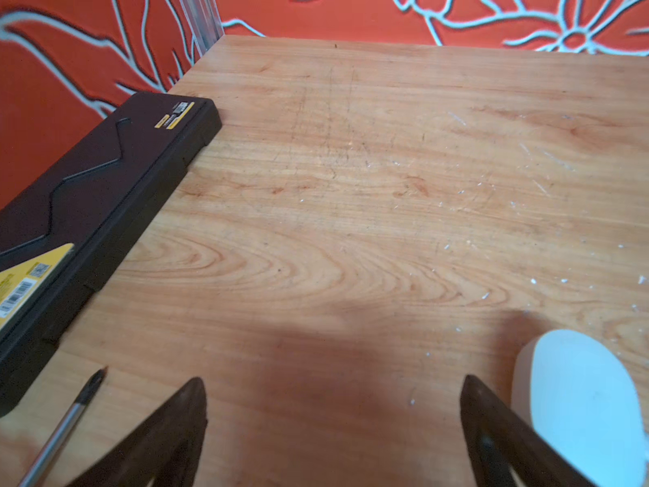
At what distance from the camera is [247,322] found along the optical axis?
168mm

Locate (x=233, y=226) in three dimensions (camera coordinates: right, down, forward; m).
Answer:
(-0.069, -0.012, 0.210)

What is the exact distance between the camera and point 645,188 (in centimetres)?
20.0

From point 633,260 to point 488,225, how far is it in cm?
8.6

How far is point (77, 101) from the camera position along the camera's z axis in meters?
0.278

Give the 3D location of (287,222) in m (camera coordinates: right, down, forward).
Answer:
(-0.028, -0.016, 0.208)

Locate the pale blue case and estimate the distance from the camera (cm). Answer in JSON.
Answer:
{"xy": [576, 404], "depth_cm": 11.8}

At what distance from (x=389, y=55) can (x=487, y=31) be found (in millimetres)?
125

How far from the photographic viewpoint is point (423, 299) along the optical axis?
0.167 meters

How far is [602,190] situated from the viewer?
20.2 cm

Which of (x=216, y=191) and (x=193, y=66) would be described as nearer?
(x=216, y=191)

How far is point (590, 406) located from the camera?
0.117 metres

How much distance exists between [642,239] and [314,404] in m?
0.235

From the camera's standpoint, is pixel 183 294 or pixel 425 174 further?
pixel 425 174

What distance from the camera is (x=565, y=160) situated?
222mm

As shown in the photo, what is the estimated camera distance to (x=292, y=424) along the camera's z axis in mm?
138

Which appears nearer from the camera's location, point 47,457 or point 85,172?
point 47,457

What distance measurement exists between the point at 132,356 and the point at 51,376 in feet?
0.146
